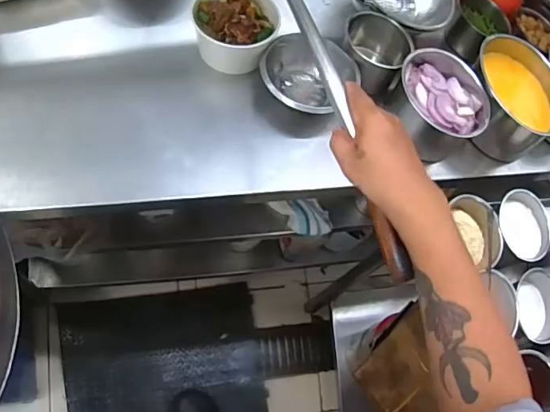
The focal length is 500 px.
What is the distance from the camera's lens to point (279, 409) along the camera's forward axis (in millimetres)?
1382

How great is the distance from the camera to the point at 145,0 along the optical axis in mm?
845

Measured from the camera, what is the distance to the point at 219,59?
29.14 inches

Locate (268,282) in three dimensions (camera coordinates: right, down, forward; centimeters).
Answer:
(-1.7, 23.1, 149.5)

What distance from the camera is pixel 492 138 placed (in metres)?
0.829

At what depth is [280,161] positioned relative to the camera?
76.7cm

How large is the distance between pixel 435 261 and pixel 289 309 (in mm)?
1122

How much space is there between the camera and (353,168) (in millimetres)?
456

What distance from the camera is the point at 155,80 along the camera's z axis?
78.4 cm

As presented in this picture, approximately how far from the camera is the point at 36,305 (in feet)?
4.265

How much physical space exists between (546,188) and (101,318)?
1.352 meters

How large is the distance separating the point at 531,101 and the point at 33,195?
83.2cm

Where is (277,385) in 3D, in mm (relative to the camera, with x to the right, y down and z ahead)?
(25, 522, 1391)

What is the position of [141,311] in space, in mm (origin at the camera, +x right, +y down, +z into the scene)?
(-390, 317, 1409)

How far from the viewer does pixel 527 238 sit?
79.3 cm

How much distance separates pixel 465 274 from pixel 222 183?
1.367 ft
